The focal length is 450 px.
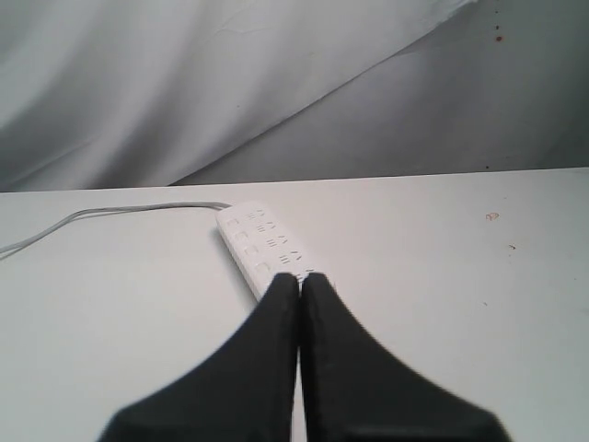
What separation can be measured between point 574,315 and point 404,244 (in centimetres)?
18.3

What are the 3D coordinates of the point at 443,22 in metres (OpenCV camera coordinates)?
(0.273, -0.330, 0.839)

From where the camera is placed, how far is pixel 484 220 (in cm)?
54.9

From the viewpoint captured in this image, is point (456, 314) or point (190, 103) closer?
point (456, 314)

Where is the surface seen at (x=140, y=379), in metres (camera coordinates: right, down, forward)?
(-0.133, 0.153, 0.395)

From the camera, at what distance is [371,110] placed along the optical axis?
943mm

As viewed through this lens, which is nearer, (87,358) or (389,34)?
(87,358)

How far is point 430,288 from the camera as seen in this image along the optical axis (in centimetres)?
44.9

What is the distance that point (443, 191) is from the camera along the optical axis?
0.636 meters

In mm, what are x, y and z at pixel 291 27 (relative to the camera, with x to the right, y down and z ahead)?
(-6, -340, 886)

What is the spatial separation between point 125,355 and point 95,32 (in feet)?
2.558

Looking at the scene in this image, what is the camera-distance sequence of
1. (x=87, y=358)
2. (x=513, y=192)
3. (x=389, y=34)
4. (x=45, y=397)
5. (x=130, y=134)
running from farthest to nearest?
(x=130, y=134), (x=389, y=34), (x=513, y=192), (x=87, y=358), (x=45, y=397)

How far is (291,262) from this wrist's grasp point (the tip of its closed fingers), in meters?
0.357

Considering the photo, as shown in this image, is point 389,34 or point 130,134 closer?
point 389,34

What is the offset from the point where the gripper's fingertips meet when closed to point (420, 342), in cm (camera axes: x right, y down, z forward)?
(10.5, 8.5, 26.7)

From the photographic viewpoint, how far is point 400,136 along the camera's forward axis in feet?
3.147

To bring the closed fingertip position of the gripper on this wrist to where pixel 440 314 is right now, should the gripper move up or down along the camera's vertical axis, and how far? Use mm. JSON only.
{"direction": "down", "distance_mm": 68}

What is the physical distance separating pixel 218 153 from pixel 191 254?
0.508 m

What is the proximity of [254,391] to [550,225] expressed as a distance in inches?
21.49

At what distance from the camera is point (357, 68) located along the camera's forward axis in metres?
0.903

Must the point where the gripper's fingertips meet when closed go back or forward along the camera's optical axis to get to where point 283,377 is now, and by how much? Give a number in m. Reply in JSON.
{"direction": "back", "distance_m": 0.051}

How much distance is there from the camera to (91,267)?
1.928ft

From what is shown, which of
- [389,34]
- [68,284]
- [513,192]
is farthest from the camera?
[389,34]

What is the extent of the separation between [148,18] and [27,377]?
28.95 inches

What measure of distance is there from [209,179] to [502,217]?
72.0cm

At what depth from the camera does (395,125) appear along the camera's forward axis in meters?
0.949

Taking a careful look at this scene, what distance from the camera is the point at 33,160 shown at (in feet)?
3.775
